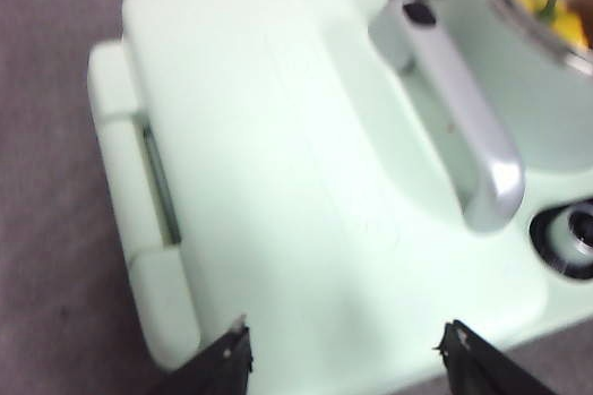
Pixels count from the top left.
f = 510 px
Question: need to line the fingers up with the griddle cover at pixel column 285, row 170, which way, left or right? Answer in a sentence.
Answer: The side of the gripper that the griddle cover at pixel column 285, row 170 is on is the left.

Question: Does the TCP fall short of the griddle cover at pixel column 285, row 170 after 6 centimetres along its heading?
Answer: yes

